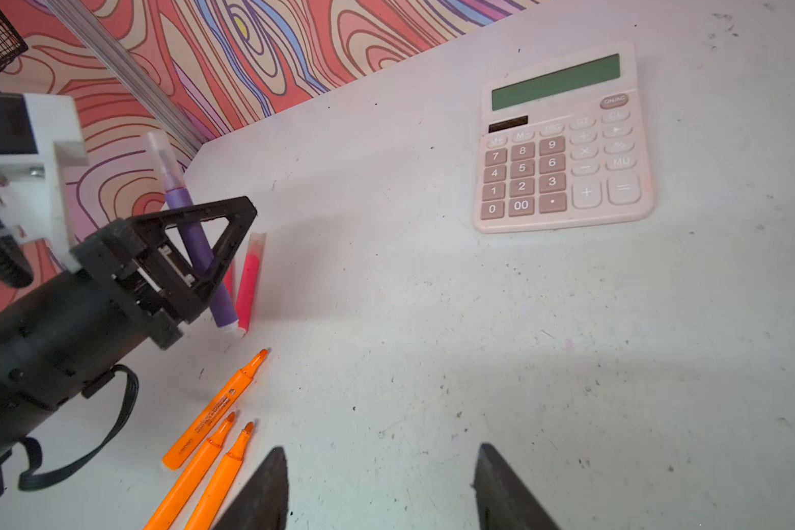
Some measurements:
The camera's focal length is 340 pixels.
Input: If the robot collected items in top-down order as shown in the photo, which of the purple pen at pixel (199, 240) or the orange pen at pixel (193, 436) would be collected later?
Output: the orange pen
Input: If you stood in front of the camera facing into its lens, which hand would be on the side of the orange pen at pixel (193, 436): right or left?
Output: right
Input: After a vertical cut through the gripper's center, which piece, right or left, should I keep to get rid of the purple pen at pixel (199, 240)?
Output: right
